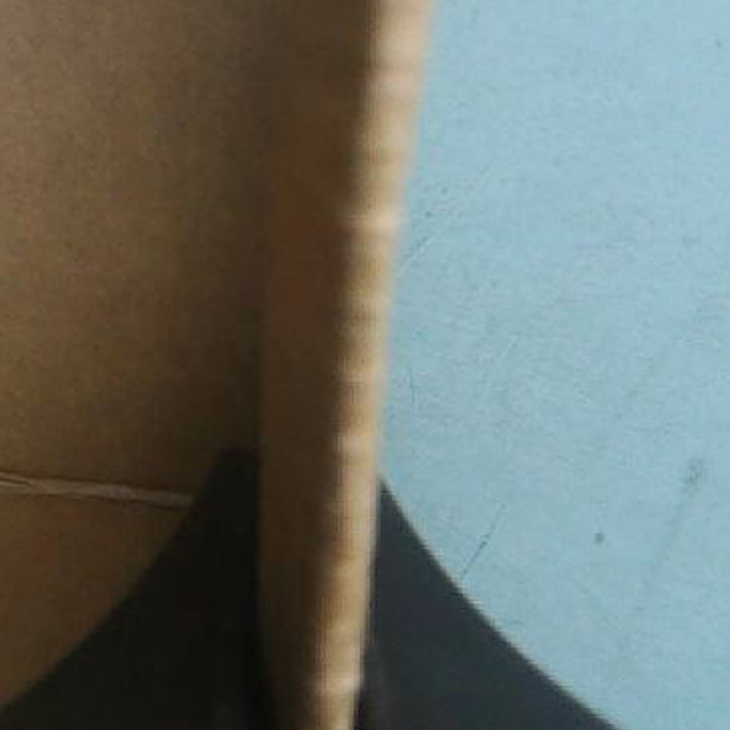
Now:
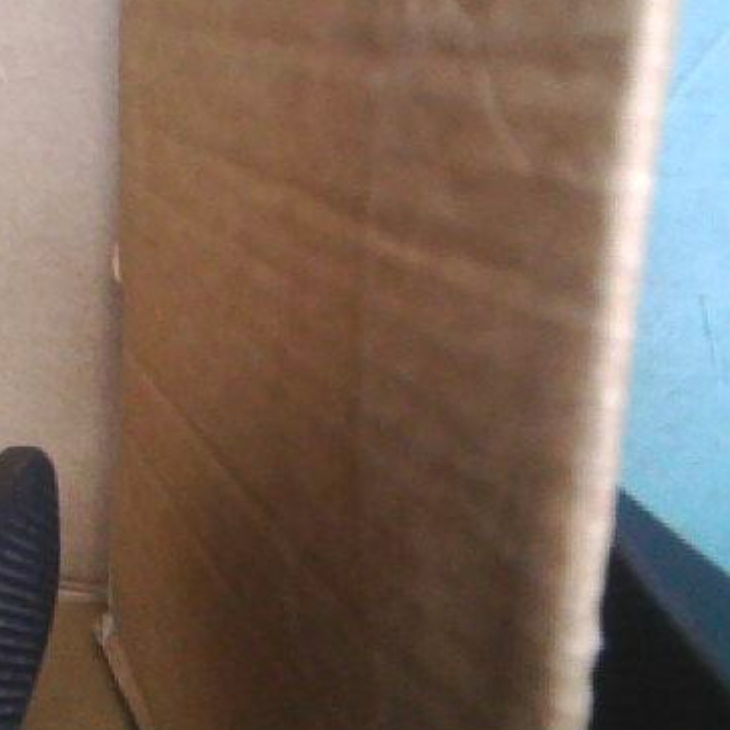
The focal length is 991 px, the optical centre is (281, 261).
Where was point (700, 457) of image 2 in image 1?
[406, 452]
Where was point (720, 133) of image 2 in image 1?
[428, 282]
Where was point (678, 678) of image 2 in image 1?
on the gripper
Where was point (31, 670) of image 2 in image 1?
on the gripper
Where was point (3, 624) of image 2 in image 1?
on the gripper
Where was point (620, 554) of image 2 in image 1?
on the gripper
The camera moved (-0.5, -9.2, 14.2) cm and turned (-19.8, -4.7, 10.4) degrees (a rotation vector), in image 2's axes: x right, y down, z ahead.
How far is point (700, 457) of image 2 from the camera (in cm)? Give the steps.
In image 1: (406, 452)
Lens distortion: small
With the camera's turn undone = (406, 452) rotated by (19.8, 4.7, -10.4) degrees = (491, 74)
Disparity in y = 74 - 457 = -383 px
Pixels from centre = 74 - 261 = -187 px
Depth = (focal length · move down - pixels from centre · move ahead) / disparity = (991 · (-9.2) - (-187) · 14.2) / (-383) = (-9117.2 - (-2655.4)) / (-383) = -6461.8 / (-383) = 16.9 cm
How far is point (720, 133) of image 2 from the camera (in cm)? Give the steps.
In image 1: (428, 282)
Lens distortion: small
With the camera's turn undone = (428, 282) rotated by (19.8, 4.7, -10.4) degrees = (493, -111)
Disparity in y = -111 - 133 = -244 px
Pixels from centre = -111 - 261 = -372 px
Depth = (focal length · move down - pixels from centre · move ahead) / disparity = (991 · (-9.2) - (-372) · 14.2) / (-244) = (-9117.2 - (-5282.4)) / (-244) = -3834.8 / (-244) = 15.7 cm
